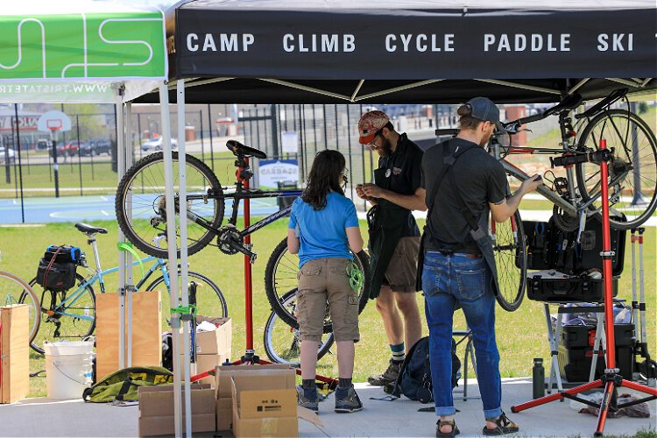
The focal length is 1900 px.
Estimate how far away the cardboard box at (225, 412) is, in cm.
1075.8
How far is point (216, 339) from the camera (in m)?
14.078
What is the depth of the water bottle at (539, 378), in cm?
1222.7
